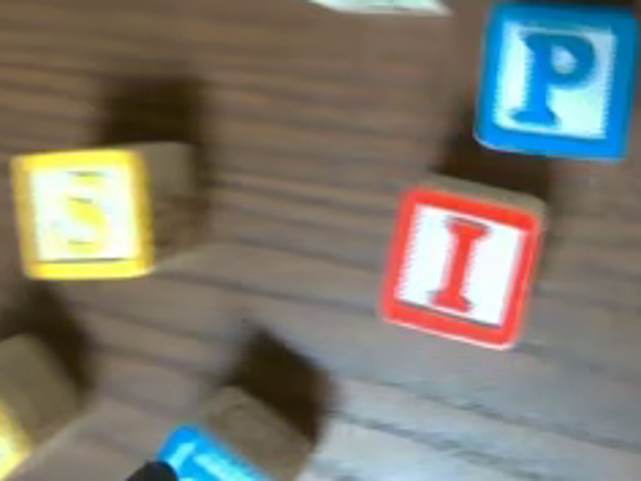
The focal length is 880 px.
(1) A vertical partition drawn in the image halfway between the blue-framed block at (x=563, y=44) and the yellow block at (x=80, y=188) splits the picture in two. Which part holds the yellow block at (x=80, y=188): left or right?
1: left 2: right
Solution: 1
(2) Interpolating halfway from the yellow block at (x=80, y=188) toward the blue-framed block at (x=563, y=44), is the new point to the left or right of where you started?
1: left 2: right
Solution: 2
